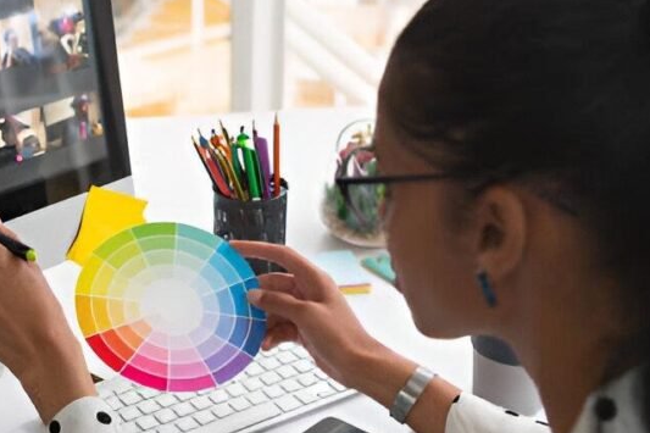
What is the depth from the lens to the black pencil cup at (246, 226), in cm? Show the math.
Edges: (214, 191), (279, 270)
Physical span parallel to the image plane ~ 10.5 cm
Span in the image = sqrt((279 - 214)**2 + (270 - 191)**2) = 102 px
Focal length ~ 1200 px
Depth = focal length * physical span / span in the image = 1200 * 10.5 / 102 = 123.5 cm
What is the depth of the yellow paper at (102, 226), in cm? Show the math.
Edges: (107, 188), (79, 265)
Physical span parallel to the image plane ~ 8.1 cm
Span in the image = sqrt((107 - 79)**2 + (265 - 188)**2) = 82 px
Depth = focal length * physical span / span in the image = 1200 * 8.1 / 82 = 118.5 cm
